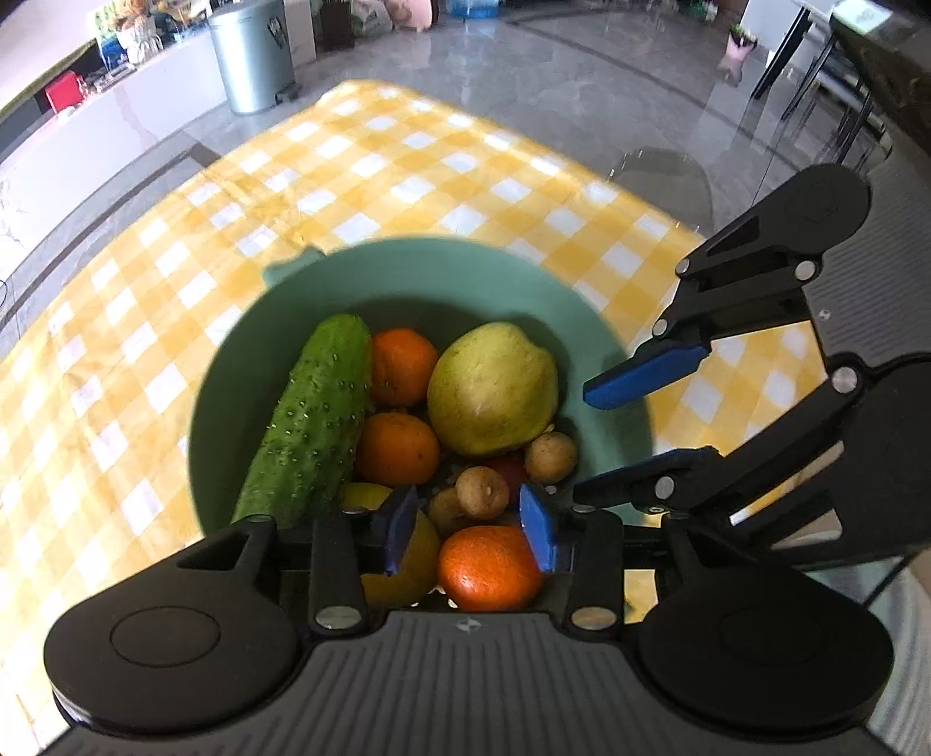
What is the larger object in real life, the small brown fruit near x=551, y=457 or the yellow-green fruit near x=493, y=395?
The yellow-green fruit.
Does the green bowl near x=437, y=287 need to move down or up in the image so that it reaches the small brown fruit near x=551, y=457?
Down.
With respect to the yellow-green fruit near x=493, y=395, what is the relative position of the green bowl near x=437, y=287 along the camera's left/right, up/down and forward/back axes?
2.8 cm left, 5.7 cm up, 3.4 cm forward.
